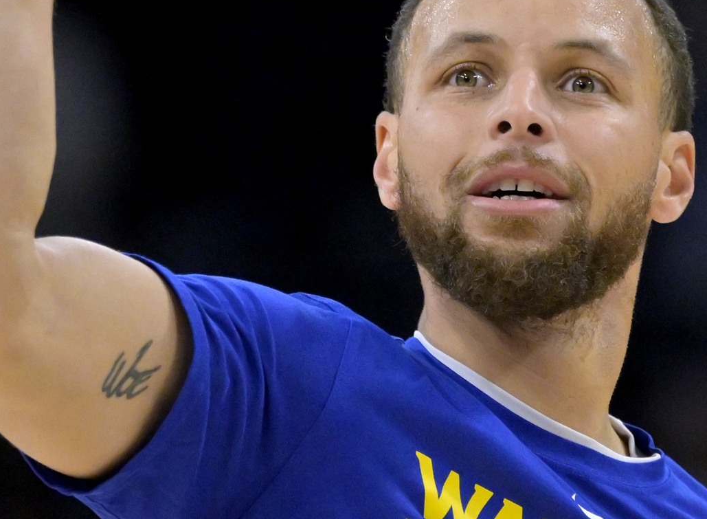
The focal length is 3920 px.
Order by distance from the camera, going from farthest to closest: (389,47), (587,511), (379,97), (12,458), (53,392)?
(379,97) > (12,458) > (389,47) > (587,511) > (53,392)

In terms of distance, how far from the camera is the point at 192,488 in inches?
161

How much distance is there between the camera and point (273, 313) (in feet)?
14.5

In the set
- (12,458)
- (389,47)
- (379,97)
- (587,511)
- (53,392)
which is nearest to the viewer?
(53,392)

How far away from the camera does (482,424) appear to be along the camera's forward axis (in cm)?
472

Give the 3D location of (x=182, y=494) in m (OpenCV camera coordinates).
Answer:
(-0.18, 0.24, 4.07)

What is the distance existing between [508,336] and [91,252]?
1.19 m

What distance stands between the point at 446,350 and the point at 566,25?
0.45m

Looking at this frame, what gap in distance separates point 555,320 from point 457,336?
0.45ft

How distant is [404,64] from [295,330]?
1.03 meters

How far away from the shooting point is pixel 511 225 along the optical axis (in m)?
4.84

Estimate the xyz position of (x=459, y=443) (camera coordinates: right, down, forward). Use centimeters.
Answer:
(12, 22, 461)

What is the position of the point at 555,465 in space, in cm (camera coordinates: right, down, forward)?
(25, 26, 495)

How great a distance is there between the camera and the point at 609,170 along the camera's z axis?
502 centimetres

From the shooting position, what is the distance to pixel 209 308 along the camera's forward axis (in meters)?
4.25

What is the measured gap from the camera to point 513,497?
183 inches

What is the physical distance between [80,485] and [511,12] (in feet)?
4.24

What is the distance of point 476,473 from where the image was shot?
460 cm

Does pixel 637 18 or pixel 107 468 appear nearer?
pixel 107 468

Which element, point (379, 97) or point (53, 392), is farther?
point (379, 97)

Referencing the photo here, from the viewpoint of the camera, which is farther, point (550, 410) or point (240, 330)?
point (550, 410)

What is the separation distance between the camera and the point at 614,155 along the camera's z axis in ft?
16.5

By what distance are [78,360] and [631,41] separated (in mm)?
1589
